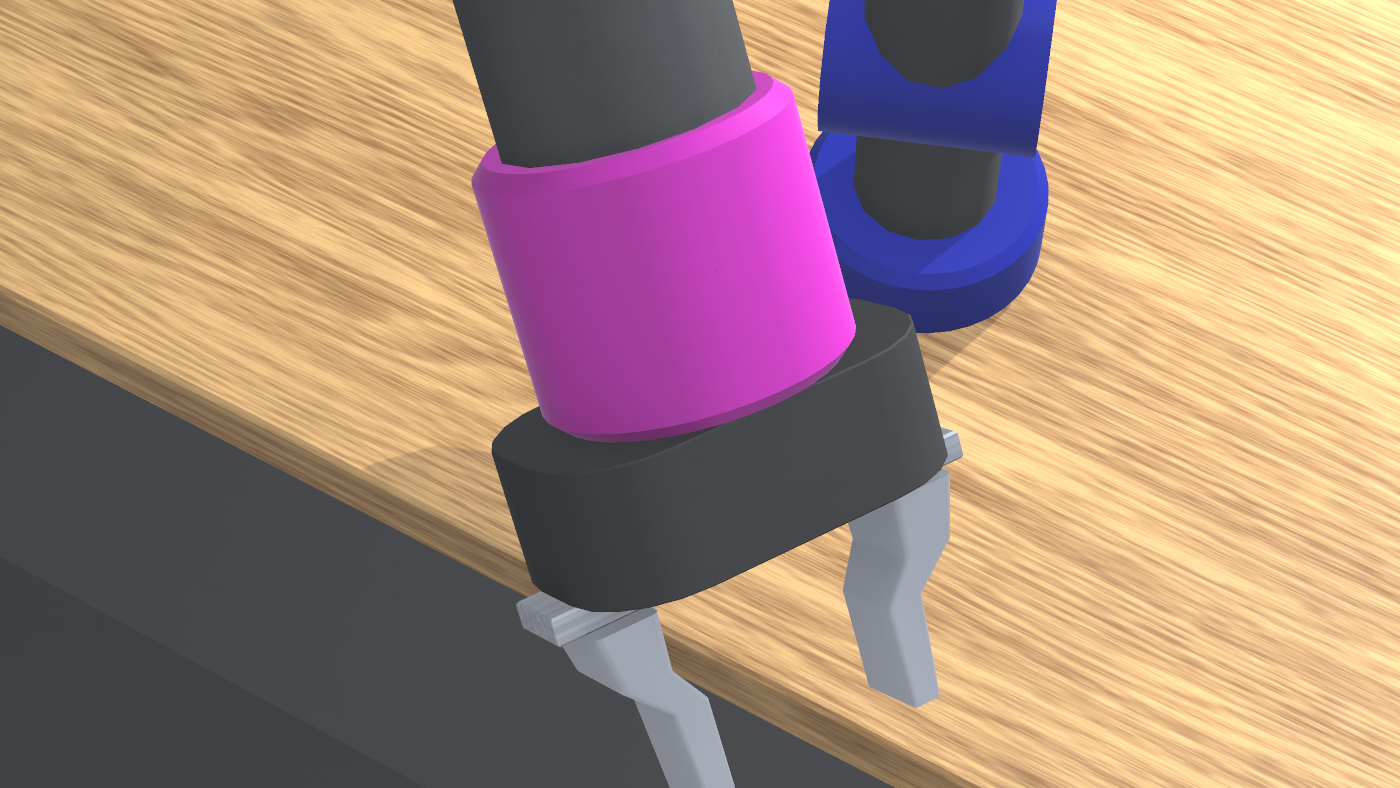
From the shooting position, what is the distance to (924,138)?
0.946 m

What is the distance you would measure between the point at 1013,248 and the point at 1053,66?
113mm

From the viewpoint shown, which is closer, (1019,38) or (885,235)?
(1019,38)

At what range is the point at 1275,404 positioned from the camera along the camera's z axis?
100.9cm

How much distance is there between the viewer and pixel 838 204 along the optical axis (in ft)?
3.320

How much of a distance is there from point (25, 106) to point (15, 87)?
0.010 m

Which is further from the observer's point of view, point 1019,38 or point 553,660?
point 553,660

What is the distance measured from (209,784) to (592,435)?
1.455 metres

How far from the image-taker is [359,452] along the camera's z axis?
1.002m

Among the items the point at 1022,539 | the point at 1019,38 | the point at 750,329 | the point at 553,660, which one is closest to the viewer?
the point at 750,329

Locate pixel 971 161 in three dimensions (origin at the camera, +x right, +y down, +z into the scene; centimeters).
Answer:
(9.0, -7.7, 97.1)

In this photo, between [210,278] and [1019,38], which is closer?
[1019,38]

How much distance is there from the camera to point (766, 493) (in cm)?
54.5

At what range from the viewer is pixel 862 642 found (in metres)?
0.600

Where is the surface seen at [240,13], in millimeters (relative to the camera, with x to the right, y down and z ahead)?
(-173, -143, 1103)

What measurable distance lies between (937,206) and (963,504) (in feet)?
0.332

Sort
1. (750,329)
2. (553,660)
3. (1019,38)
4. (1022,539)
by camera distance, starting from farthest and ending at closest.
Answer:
(553,660) > (1022,539) > (1019,38) > (750,329)

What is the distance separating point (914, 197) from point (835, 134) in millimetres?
56

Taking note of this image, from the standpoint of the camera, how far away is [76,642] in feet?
6.564

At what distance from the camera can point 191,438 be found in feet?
6.842

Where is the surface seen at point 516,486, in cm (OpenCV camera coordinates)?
(-3.5, 1.7, 55.3)

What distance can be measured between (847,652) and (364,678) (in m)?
1.066

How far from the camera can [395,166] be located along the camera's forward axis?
1065 millimetres
